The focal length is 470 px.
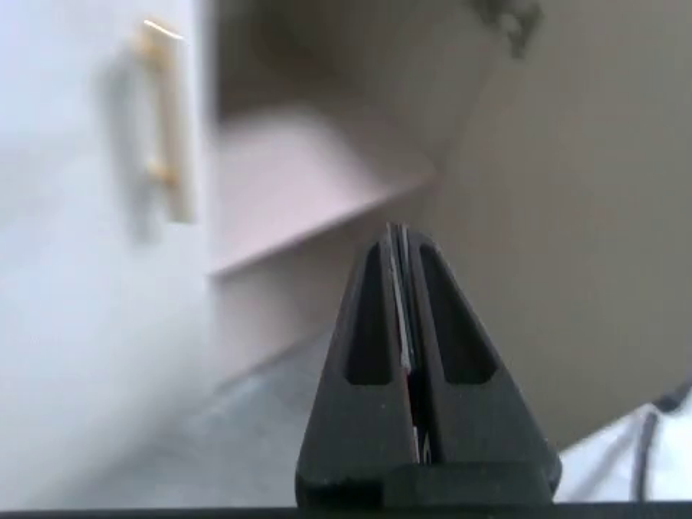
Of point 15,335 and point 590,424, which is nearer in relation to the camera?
point 15,335

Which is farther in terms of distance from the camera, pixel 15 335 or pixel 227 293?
pixel 227 293

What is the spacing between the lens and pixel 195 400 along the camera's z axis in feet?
2.336

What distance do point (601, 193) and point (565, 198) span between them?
42mm

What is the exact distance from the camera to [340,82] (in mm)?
768

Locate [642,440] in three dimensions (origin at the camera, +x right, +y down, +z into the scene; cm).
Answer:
(59.4, 36.3, 90.8)

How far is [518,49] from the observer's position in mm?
515

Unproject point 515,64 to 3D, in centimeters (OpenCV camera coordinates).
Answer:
(19.2, -22.1, 52.4)

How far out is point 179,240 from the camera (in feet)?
1.310

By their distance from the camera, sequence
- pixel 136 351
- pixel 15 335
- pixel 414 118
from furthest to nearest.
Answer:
pixel 414 118 > pixel 136 351 > pixel 15 335

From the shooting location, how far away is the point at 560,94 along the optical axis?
503mm

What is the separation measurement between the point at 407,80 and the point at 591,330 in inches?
16.82

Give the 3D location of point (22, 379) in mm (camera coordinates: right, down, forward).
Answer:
(-274, 102, 403)

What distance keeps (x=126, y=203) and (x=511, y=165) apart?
0.449 metres

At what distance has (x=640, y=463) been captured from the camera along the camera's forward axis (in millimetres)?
878

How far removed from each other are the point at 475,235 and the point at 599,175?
0.201m

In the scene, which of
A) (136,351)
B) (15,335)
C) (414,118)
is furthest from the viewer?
(414,118)

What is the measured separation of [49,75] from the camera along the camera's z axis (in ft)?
0.739

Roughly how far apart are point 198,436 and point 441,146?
0.593m

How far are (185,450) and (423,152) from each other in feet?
1.948

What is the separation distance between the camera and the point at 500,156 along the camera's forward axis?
1.933 ft

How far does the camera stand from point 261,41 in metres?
0.834

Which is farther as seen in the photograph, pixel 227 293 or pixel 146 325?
pixel 227 293
